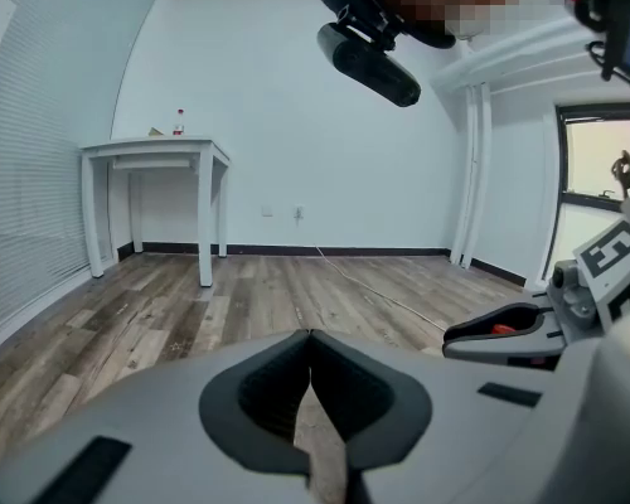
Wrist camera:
- nearest pick (the point at (233, 253), the white table at (154, 151)): the white table at (154, 151)
- more distant: the point at (403, 252) or the point at (352, 326): the point at (403, 252)
- farther target (the point at (363, 140), the point at (458, 226)): the point at (458, 226)
- the white table at (154, 151) ↔ the point at (458, 226) distance: 2.67 m
- which farther the point at (337, 294) or the point at (408, 131): the point at (408, 131)
- measured distance the point at (363, 140) to the point at (408, 131): 0.57 m
